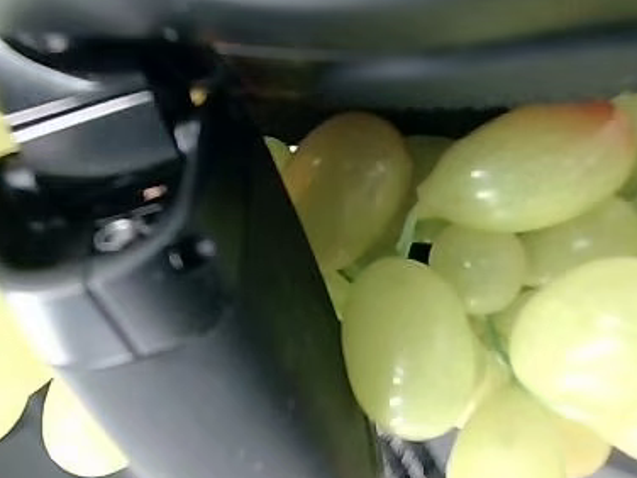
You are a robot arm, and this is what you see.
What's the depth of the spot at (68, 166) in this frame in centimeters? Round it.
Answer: Around 6 cm.
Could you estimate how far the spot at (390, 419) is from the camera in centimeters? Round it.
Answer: Around 9 cm.
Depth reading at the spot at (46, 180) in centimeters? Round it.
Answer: Around 6 cm.
